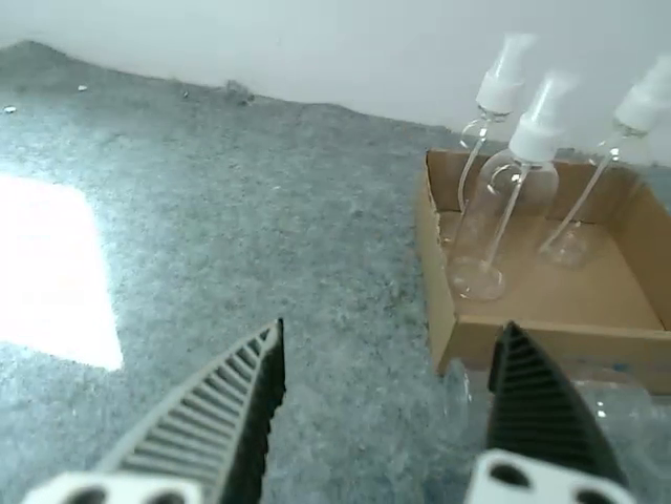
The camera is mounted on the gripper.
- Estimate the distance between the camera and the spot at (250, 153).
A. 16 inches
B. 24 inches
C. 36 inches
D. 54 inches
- A
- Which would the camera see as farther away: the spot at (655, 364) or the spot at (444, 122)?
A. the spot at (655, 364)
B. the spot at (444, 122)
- B
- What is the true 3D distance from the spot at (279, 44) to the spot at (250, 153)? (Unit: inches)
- 5 inches
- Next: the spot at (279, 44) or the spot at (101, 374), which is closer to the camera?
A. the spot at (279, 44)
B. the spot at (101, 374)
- B
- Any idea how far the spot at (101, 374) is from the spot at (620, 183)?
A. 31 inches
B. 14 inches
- B
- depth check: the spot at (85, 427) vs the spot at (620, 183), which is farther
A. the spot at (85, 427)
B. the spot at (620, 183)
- B
